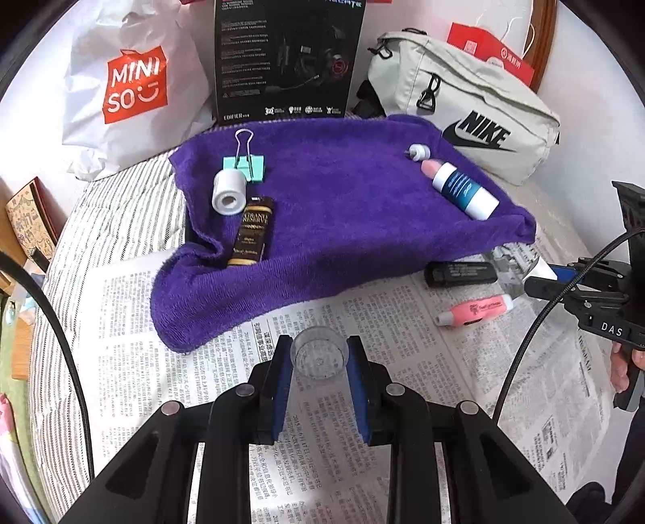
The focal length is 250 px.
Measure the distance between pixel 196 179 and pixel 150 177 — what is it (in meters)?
0.128

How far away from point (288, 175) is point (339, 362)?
0.640 ft

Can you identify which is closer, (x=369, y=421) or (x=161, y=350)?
(x=369, y=421)

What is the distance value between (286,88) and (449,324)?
14.75 inches

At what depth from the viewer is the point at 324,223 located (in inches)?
7.95

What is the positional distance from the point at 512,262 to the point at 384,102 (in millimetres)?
335

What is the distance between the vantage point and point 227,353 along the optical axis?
141 millimetres

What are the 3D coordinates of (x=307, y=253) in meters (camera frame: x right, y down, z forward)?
(-0.006, -0.015, 0.139)

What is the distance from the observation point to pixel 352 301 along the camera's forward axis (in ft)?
0.558

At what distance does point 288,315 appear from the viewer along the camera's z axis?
16.0 centimetres

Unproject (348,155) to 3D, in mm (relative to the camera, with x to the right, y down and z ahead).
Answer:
(36, -150, 271)

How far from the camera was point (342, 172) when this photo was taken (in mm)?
249

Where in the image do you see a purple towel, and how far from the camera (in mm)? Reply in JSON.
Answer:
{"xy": [343, 210], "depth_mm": 214}

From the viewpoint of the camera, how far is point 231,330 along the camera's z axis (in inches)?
5.87

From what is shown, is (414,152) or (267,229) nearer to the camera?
(267,229)

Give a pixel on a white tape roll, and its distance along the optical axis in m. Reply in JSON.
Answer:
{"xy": [229, 196], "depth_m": 0.184}

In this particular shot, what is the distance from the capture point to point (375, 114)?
1.246 feet

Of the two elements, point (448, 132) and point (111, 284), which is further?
point (448, 132)

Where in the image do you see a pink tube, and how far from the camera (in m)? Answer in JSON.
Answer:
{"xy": [476, 309], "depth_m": 0.161}

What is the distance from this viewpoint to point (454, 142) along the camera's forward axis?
12.21 inches

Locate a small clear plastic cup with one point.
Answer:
(319,357)
